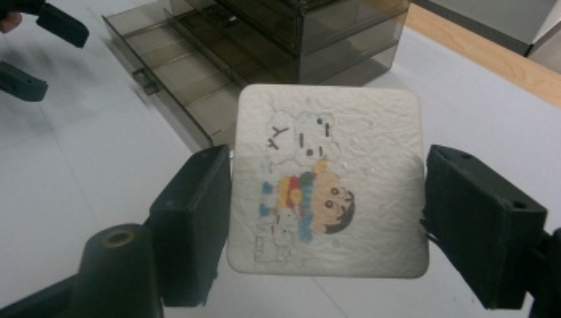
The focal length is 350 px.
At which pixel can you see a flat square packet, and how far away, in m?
(328, 178), 0.096 m

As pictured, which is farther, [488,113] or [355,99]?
[488,113]

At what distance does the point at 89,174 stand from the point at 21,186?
0.047 metres

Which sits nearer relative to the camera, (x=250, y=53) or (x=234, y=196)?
(x=234, y=196)

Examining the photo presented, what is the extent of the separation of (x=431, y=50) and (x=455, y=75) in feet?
0.157

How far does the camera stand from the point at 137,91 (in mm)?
335

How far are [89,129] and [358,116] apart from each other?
276 millimetres

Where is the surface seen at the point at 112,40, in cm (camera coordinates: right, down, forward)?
(-18.4, -13.0, 38.4)

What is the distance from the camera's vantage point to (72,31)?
32.5 cm

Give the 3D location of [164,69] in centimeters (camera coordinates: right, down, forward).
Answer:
(-11.7, -9.1, 35.3)

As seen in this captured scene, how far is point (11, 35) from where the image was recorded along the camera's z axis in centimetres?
38.8

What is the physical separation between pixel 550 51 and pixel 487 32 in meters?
0.293

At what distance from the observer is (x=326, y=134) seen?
0.322ft

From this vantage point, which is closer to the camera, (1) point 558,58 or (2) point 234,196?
(2) point 234,196

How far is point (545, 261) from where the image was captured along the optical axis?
63mm

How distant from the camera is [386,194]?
9.4 centimetres

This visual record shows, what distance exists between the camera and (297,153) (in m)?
0.097

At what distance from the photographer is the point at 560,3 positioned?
1.279 m
